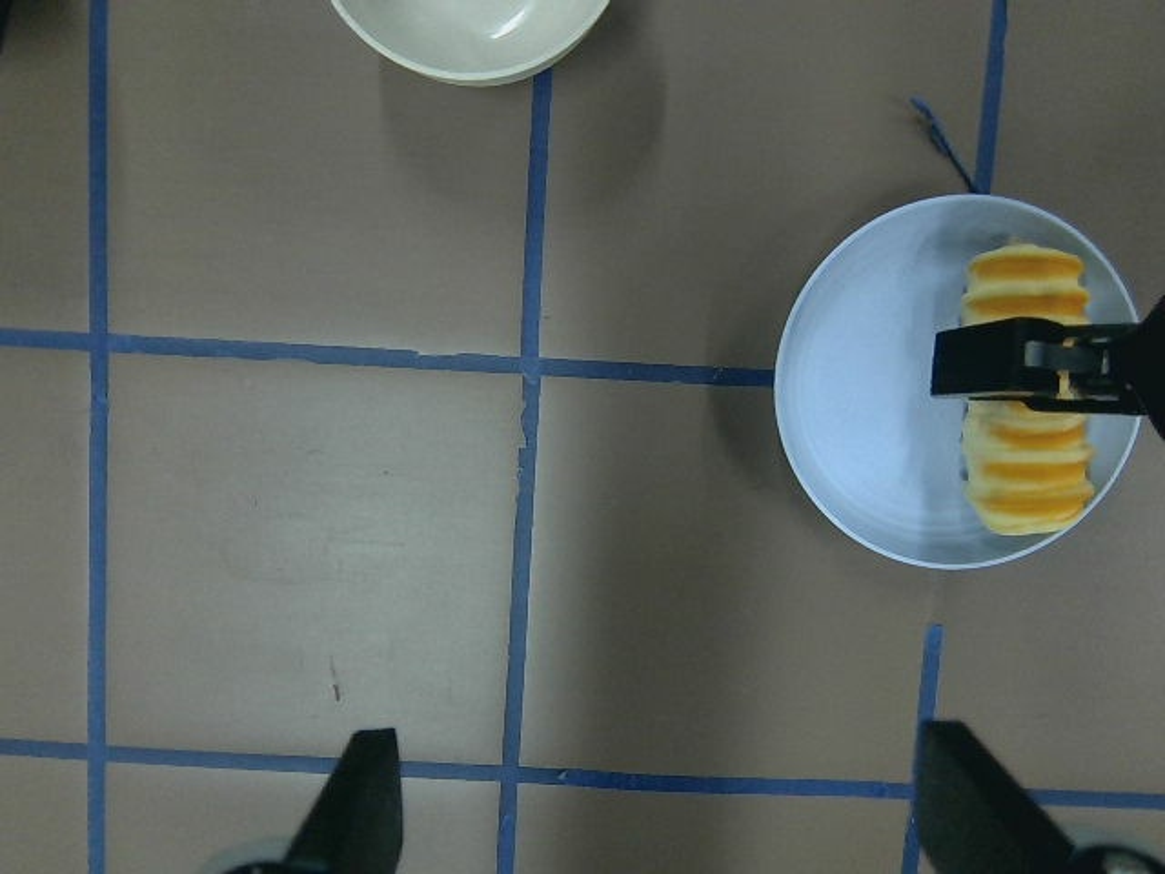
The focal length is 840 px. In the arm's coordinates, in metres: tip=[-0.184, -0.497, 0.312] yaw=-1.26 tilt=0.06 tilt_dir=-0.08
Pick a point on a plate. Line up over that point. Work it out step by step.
Plate: at (867, 437)
Where the gripper would land: (601, 509)
Gap right in the image ≈ 0.152 m
Gap up in the image ≈ 0.038 m
Image right, in the arm's axes = (cos(yaw), sin(yaw)) = (cos(-1.26), sin(-1.26)) = (0.306, -0.952)
Image up, in the arm's axes = (-sin(yaw), cos(yaw)) = (0.952, 0.306)
Move = gap right × image right + gap up × image up = 0.152 × (0.306, -0.952) + 0.038 × (0.952, 0.306) = (0.083, -0.133) m
Target = tip + move = (-0.184, -0.497) + (0.083, -0.133) = (-0.101, -0.630) m
Length of the move = √(0.083² + (-0.133)²) = 0.157 m
Already lined up (within 0.02 m)? 0.157 ≥ 0.02, so no
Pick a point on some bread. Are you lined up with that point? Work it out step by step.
Bread: at (1029, 456)
Where the gripper would land: (601, 509)
Gap right in the image ≈ 0.223 m
Gap up in the image ≈ 0.029 m
Image right, in the arm's axes = (cos(yaw), sin(yaw)) = (cos(-1.26), sin(-1.26)) = (0.306, -0.952)
Image up, in the arm's axes = (-sin(yaw), cos(yaw)) = (0.952, 0.306)
Move = gap right × image right + gap up × image up = 0.223 × (0.306, -0.952) + 0.029 × (0.952, 0.306) = (0.096, -0.203) m
Target = tip + move = (-0.184, -0.497) + (0.096, -0.203) = (-0.088, -0.700) m
Length of the move = √(0.096² + (-0.203)²) = 0.225 m
Lined up (within 0.02 m)? 0.225 ≥ 0.02, so no
